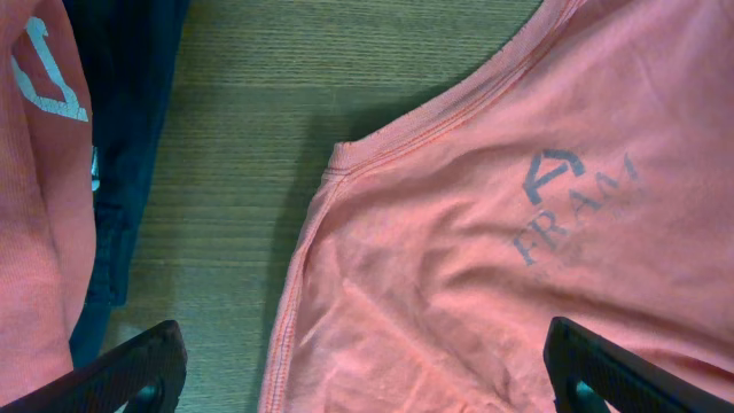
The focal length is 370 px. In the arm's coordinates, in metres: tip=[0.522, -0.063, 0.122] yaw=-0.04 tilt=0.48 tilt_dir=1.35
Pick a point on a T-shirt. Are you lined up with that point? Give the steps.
T-shirt: at (529, 207)
Going straight down, the gripper lands at: (345, 267)
Offset right in the image ≈ 0.114 m
Offset up in the image ≈ 0.037 m
Image right, in the arm's axes = (cos(yaw), sin(yaw)) = (cos(-0.04), sin(-0.04)) = (0.999, -0.040)
Image up, in the arm's axes = (-sin(yaw), cos(yaw)) = (0.040, 0.999)
Move = offset right × image right + offset up × image up = 0.114 × (0.999, -0.040) + 0.037 × (0.040, 0.999) = (0.115, 0.032) m
Target = tip + move = (0.522, -0.063) + (0.115, 0.032) = (0.637, -0.031) m
Length of the move = √(0.115² + 0.032²) = 0.119 m
Lined up (within 0.02 m)? 0.119 ≥ 0.02, so no
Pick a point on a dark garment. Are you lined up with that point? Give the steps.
Dark garment: at (126, 29)
Going straight down, the gripper lands at: (345, 267)
Offset right in the image ≈ -0.105 m
Offset up in the image ≈ 0.116 m
Image right, in the arm's axes = (cos(yaw), sin(yaw)) = (cos(-0.04), sin(-0.04)) = (0.999, -0.040)
Image up, in the arm's axes = (-sin(yaw), cos(yaw)) = (0.040, 0.999)
Move = offset right × image right + offset up × image up = -0.105 × (0.999, -0.040) + 0.116 × (0.040, 0.999) = (-0.100, 0.120) m
Target = tip + move = (0.522, -0.063) + (-0.100, 0.120) = (0.422, 0.057) m
Length of the move = √((-0.100)² + 0.120²) = 0.156 m
Lined up (within 0.02 m)? 0.156 ≥ 0.02, so no
